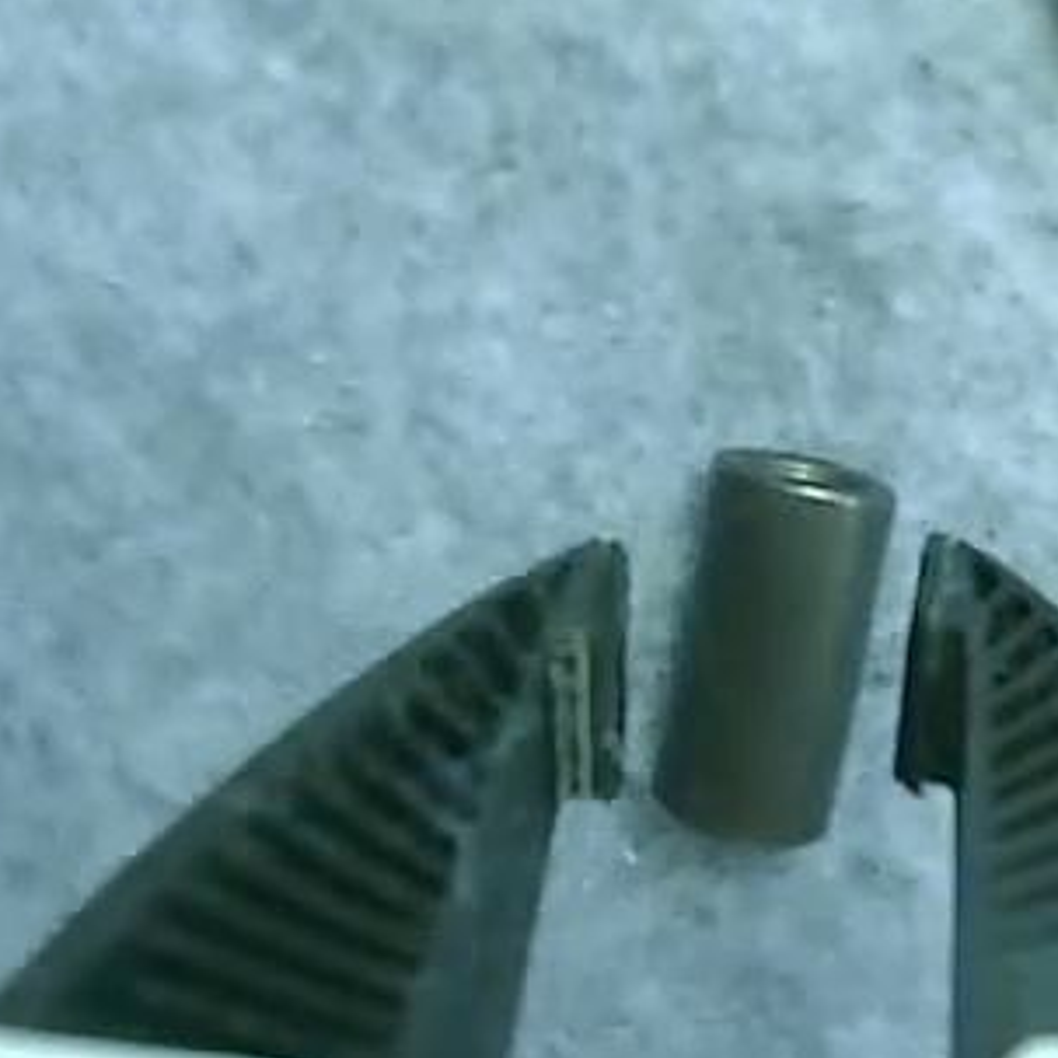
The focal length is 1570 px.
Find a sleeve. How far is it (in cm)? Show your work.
Pixel: (773, 630)
Edges: (732, 839), (808, 459)
Span in the image = sqrt((808 - 732)^2 + (839 - 459)^2) = 388 px
Physical span ≈ 3.6 cm
Depth = focal length * physical span / span in the image = 1570 * 3.6 / 388 = 14.6 cm
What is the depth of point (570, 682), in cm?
11.5
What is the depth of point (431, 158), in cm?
16.0
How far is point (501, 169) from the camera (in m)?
0.159
